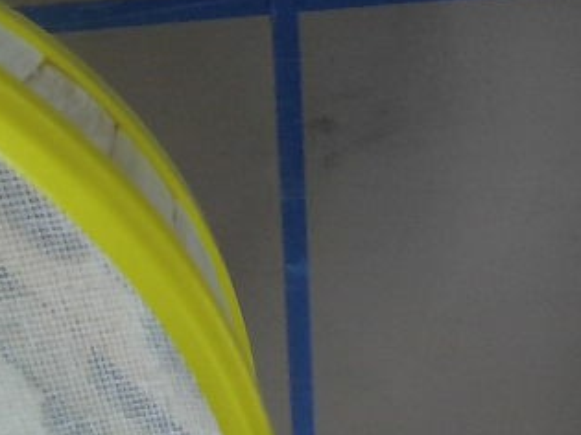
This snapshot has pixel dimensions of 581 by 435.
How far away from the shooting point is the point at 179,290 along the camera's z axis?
12.4 cm

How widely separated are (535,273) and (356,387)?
0.287 feet

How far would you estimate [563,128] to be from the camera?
1.136 feet

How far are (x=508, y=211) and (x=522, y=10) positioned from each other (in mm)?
78

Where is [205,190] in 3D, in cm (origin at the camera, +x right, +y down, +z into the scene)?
(-3.2, -1.0, 32.5)

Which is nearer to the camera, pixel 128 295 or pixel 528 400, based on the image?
pixel 128 295

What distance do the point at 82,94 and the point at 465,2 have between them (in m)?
0.222

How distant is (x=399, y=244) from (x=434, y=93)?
61mm

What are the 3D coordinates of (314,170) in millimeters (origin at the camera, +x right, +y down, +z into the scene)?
(9, -18, 331)

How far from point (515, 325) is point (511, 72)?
10.6cm

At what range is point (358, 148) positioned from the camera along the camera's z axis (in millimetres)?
332

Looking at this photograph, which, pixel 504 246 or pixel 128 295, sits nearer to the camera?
pixel 128 295

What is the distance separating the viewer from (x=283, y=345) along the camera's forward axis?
34.9 cm

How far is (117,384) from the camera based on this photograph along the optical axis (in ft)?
0.538

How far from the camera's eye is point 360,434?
14.48 inches

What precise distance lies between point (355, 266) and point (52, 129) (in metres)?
0.241

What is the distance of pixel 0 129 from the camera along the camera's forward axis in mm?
111

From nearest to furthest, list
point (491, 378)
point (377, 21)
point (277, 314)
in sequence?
1. point (377, 21)
2. point (277, 314)
3. point (491, 378)

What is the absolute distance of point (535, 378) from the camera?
14.81 inches

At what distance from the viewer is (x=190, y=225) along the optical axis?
142 mm

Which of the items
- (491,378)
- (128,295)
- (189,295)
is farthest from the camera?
(491,378)

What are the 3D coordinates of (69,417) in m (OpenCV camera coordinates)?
(-0.044, 0.040, 0.166)
